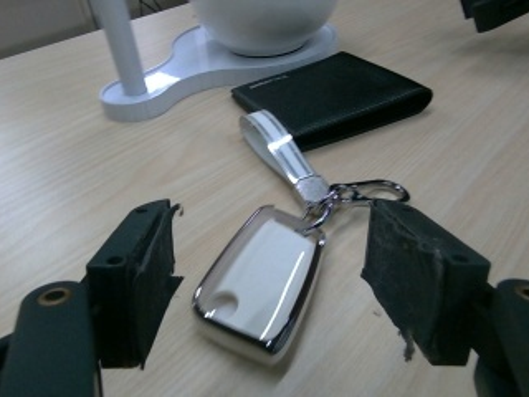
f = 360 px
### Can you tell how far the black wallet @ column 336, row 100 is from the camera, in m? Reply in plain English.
The z-distance from the camera to the black wallet @ column 336, row 100 is 0.249 m.

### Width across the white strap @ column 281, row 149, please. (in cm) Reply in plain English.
A gripper closing on the white strap @ column 281, row 149 needs an opening of about 1.9 cm.

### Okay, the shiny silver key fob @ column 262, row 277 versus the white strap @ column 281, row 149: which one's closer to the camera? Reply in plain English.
In this photo, of the shiny silver key fob @ column 262, row 277 and the white strap @ column 281, row 149, the one closer to the camera is the shiny silver key fob.

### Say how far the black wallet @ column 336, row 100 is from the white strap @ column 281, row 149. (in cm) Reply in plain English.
The black wallet @ column 336, row 100 and the white strap @ column 281, row 149 are 7.1 cm apart.

